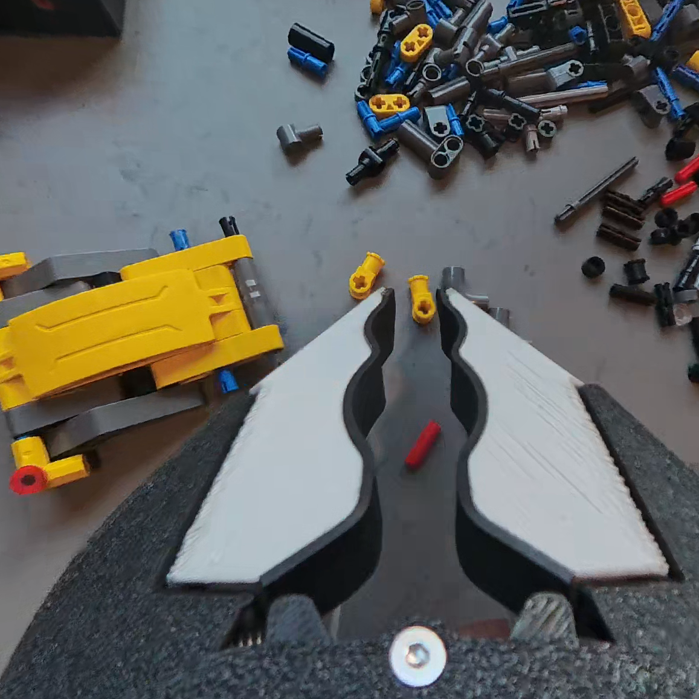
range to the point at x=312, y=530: 71 mm
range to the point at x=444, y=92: 179 mm
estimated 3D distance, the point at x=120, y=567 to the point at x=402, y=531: 105 mm
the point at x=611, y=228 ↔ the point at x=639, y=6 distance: 99 mm
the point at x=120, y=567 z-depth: 70 mm
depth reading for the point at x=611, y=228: 169 mm
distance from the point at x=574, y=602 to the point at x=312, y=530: 36 mm
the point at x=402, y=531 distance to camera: 158 mm
